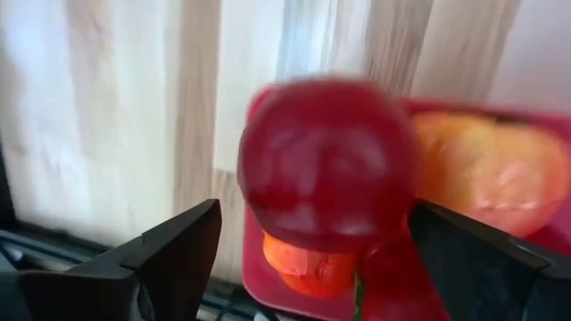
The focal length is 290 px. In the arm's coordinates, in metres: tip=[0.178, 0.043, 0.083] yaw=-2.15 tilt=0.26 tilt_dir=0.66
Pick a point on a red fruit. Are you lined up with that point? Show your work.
Red fruit: at (326, 160)
Spot straight below the gripper: (315, 214)
Offset right in the image ≈ 0.005 m
Offset up in the image ≈ 0.024 m
Image right, in the arm's axes = (cos(yaw), sin(yaw)) = (cos(-2.15), sin(-2.15)) = (-0.547, -0.837)
Image up, in the arm's axes = (-sin(yaw), cos(yaw)) = (0.837, -0.547)
Move = offset right × image right + offset up × image up = 0.005 × (-0.547, -0.837) + 0.024 × (0.837, -0.547) = (0.017, -0.017) m
Goal = tip + move = (0.178, 0.043) + (0.017, -0.017) = (0.195, 0.026) m
Length of the move = √(0.017² + (-0.017)²) = 0.024 m
Lined up (within 0.02 m)? 0.024 ≥ 0.02, so no
